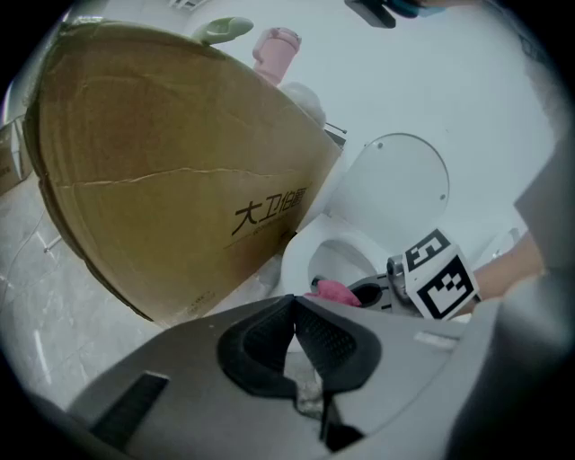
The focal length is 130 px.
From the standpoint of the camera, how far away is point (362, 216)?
1.479 ft

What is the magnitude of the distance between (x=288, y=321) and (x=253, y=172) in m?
0.216

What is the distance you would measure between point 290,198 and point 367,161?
11.28 inches

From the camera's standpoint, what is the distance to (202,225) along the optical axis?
189 millimetres

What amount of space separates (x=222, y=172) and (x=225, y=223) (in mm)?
103

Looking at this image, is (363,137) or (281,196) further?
(363,137)

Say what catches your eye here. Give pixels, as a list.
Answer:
- big brown box (161, 181)

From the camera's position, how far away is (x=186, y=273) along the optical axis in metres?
0.209

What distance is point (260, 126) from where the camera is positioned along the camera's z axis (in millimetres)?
155

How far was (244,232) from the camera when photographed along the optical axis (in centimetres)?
31.5

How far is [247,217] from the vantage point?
290mm

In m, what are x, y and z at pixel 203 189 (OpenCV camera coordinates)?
(-0.109, -0.051, 0.152)

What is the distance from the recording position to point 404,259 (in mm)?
138

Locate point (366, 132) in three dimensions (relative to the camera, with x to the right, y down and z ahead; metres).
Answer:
(0.372, -0.470, 0.525)

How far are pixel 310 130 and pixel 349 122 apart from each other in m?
0.499

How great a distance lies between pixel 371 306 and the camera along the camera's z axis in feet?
0.465

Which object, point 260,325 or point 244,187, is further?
point 244,187

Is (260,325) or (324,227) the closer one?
(260,325)
